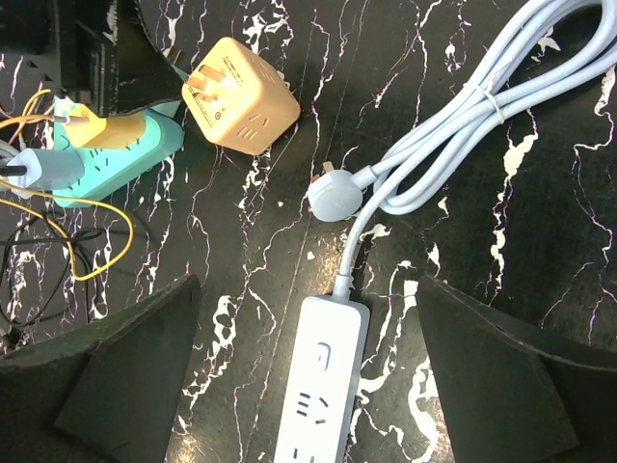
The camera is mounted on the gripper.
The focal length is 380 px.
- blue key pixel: not in the image
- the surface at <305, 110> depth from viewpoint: 29.7 centimeters
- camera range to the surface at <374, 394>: 26.5 centimeters
